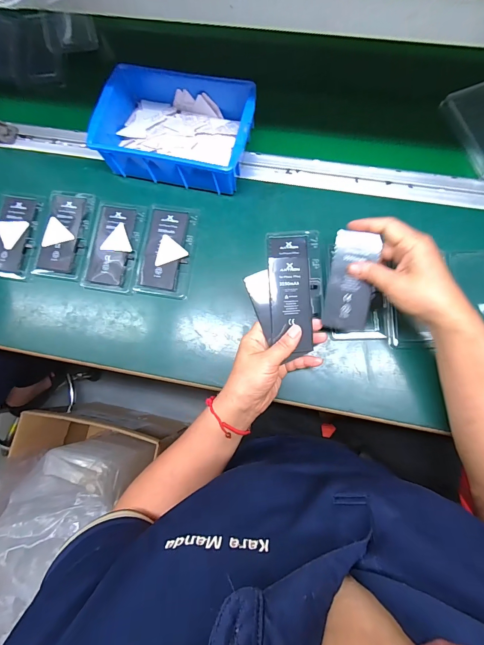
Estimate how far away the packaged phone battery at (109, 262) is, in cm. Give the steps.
Edge pixels: (123, 206), (104, 290)
Physical span ~ 12.1 cm
Span in pixels = sqrt((123 - 104)**2 + (290 - 206)**2) = 86 px
Focal length ~ 330 px
Depth = focal length * physical span / span in pixels = 330 * 12.1 / 86 = 46.4 cm
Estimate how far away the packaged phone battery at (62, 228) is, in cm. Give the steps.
Edge pixels: (75, 194), (55, 276)
Physical span ~ 12.1 cm
Span in pixels = sqrt((75 - 55)**2 + (276 - 194)**2) = 84 px
Depth = focal length * physical span / span in pixels = 330 * 12.1 / 84 = 47.5 cm
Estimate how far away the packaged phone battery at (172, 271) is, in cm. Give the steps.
Edge pixels: (172, 208), (159, 295)
Physical span ~ 12.1 cm
Span in pixels = sqrt((172 - 159)**2 + (295 - 208)**2) = 88 px
Depth = focal length * physical span / span in pixels = 330 * 12.1 / 88 = 45.4 cm
